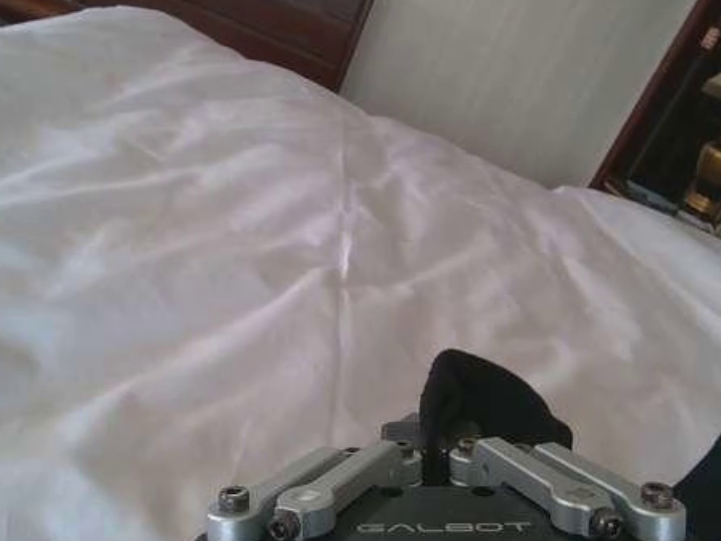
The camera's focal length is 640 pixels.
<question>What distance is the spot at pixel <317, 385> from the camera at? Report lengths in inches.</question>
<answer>17.3 in</answer>
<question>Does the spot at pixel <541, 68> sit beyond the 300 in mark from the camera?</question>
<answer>no</answer>
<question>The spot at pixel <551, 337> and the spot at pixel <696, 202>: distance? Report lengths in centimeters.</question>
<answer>194.2 cm</answer>
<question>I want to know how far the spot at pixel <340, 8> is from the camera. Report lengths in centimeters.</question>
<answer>271.6 cm</answer>
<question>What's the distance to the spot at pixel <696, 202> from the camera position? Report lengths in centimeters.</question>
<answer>229.3 cm</answer>
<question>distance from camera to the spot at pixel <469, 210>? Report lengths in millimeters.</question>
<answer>999 mm</answer>
